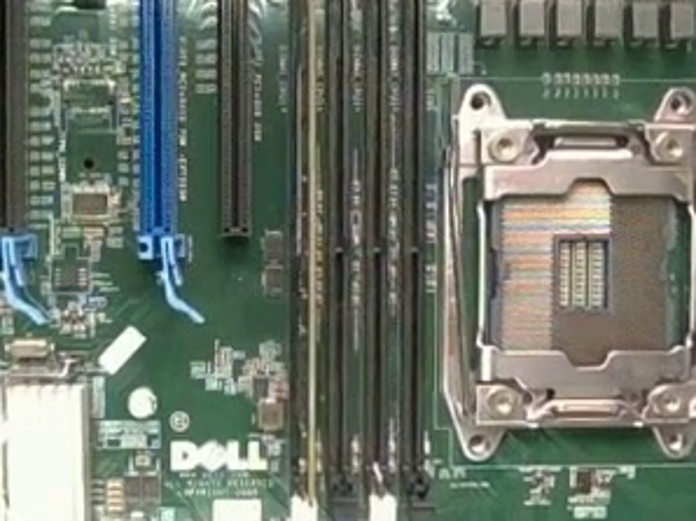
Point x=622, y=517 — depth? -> 0.266 meters
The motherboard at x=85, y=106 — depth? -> 0.246 meters
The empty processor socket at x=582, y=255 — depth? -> 0.260 meters
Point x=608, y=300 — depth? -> 0.261 meters
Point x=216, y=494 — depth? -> 0.253 meters
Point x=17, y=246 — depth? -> 0.234 meters
